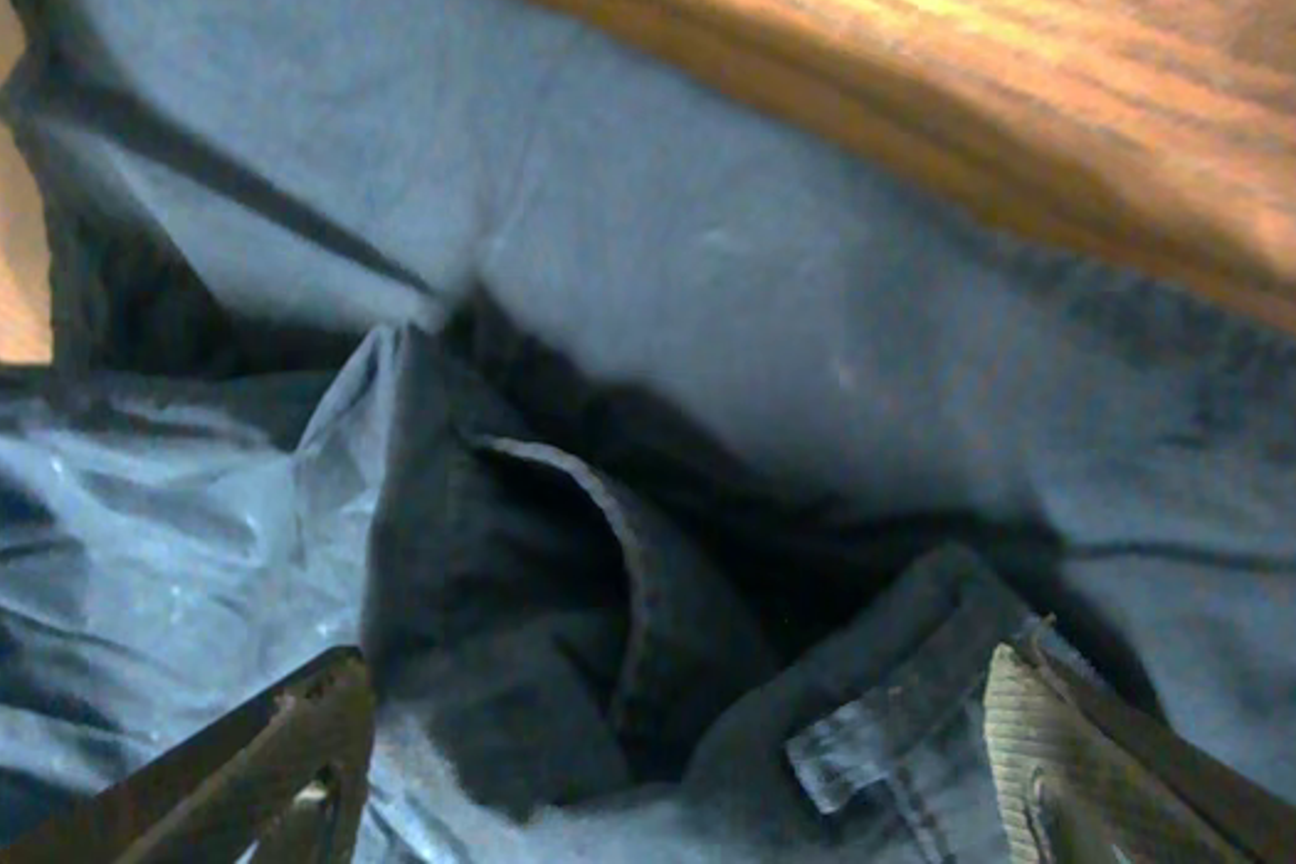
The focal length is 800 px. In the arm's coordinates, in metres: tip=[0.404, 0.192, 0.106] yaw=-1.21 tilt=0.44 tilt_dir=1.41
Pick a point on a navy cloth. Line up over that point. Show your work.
Navy cloth: pixel (349, 156)
Where the gripper would land: (826, 502)
Offset right in the picture ≈ -0.155 m
Offset up in the picture ≈ 0.079 m
Picture right, in the arm's axes = (cos(yaw), sin(yaw)) = (cos(-1.21), sin(-1.21)) = (0.353, -0.936)
Picture up, in the arm's axes = (-sin(yaw), cos(yaw)) = (0.936, 0.353)
Move = offset right · picture right + offset up · picture up = -0.155 · (0.353, -0.936) + 0.079 · (0.936, 0.353) = (0.019, 0.173) m
Target = tip + move = (0.404, 0.192) + (0.019, 0.173) = (0.423, 0.365) m
Length of the move = √(0.019² + 0.173²) = 0.174 m
Lined up to begin with (within 0.02 m)? 0.174 ≥ 0.02, so no
